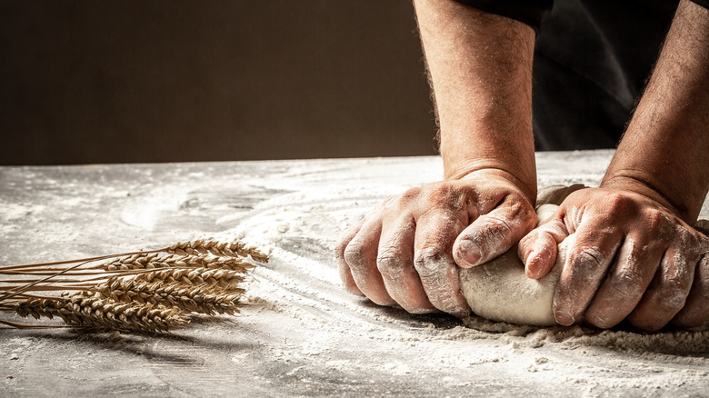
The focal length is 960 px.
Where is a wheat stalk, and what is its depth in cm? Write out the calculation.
Pixel: (103, 313)
Opposite edges: (10, 304), (188, 321)
Span in pixels = √((188 − 10)² + (321 − 304)²) = 179 px
Real span ≈ 9.9 cm
Depth = focal length × real span / span in pixels = 960 × 9.9 / 179 = 53.1 cm
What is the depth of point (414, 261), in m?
0.543
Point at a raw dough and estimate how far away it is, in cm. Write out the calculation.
Pixel: (512, 282)
Opposite edges: (492, 318), (577, 184)
Span in pixels = √((577 − 492)² + (318 − 184)²) = 159 px
Real span ≈ 9.0 cm
Depth = focal length × real span / span in pixels = 960 × 9.0 / 159 = 54.3 cm
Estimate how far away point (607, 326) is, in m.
0.532
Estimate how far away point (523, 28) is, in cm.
71.6
